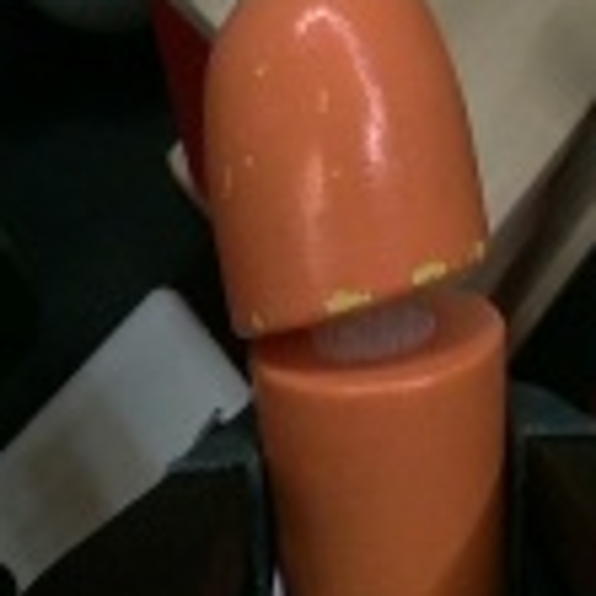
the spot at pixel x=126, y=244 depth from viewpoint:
35.5 centimeters.
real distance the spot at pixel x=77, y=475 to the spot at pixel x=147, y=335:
4.8 centimeters.
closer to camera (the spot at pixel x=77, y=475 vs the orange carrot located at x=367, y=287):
The orange carrot located at x=367, y=287.
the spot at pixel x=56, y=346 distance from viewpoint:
33.9 centimeters.
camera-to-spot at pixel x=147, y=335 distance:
33.5 centimeters.
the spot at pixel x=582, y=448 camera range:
10.9 centimeters.
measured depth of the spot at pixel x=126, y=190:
36.5 centimeters.
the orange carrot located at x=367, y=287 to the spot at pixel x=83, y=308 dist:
26.6 centimeters.
